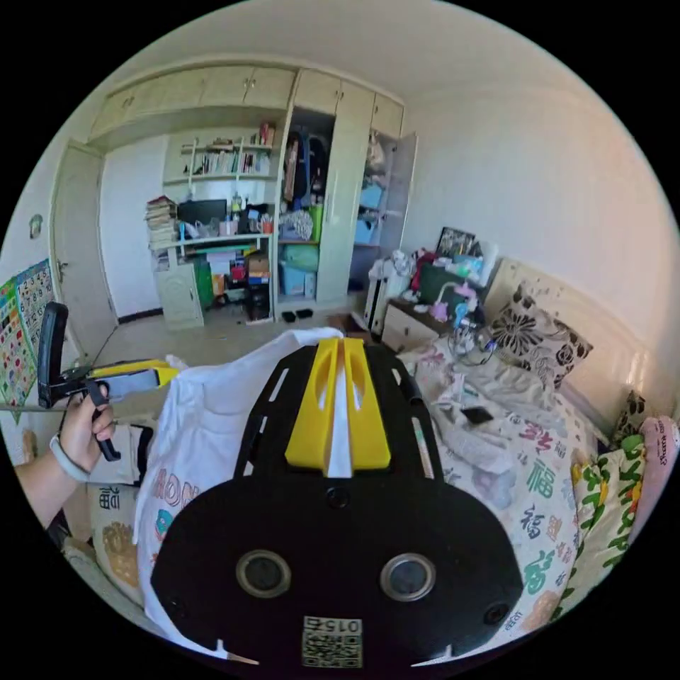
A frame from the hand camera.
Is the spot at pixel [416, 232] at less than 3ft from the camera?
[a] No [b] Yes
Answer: a
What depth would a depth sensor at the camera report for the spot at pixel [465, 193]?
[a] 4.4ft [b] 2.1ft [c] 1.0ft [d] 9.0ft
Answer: a
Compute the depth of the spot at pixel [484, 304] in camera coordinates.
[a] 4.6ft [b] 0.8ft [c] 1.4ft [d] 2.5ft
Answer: a
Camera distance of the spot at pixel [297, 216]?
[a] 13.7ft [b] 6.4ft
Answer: b
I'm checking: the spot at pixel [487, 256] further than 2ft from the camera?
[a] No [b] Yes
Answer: b
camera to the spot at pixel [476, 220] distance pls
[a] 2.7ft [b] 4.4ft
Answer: b
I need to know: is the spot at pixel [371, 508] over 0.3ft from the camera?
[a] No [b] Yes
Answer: a
